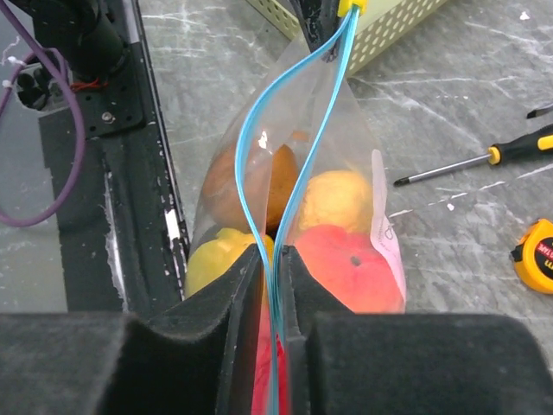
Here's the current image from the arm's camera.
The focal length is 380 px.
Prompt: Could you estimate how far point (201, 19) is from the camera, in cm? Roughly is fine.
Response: 45 cm.

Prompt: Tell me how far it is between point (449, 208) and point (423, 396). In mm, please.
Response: 368 mm.

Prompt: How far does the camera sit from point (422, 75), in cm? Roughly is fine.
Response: 41 cm.

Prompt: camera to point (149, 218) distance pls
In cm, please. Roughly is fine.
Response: 38 cm.

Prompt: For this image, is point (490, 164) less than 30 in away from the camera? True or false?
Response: True.

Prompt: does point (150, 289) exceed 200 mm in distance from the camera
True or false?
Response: True.

